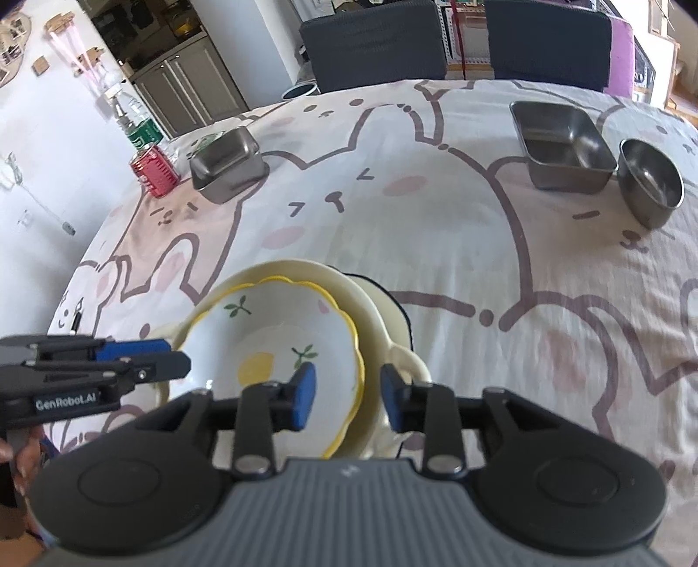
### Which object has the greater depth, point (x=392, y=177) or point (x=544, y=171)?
point (x=392, y=177)

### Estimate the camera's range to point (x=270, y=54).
1.666 metres

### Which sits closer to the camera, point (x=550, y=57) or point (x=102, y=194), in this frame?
point (x=550, y=57)

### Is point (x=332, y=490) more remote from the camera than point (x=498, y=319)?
no

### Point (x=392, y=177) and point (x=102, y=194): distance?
1.095 metres

